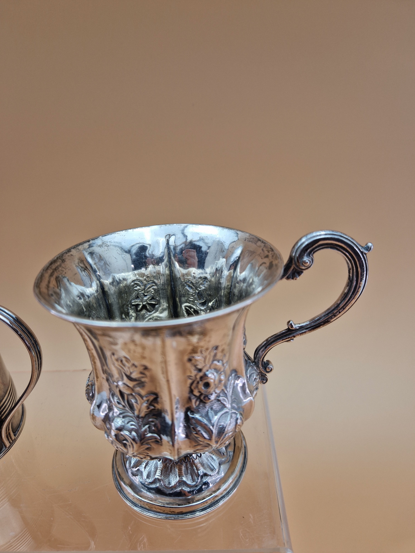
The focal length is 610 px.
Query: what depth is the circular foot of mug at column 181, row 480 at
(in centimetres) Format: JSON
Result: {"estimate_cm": 25.6}
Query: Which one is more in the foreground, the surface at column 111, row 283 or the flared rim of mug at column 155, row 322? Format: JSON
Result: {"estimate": "flared rim of mug at column 155, row 322"}
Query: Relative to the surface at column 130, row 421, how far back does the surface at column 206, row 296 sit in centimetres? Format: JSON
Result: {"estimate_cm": 4.4}
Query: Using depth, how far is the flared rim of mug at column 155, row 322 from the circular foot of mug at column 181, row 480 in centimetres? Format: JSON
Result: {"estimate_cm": 9.2}
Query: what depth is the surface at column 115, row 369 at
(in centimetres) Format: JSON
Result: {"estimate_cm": 22.1}
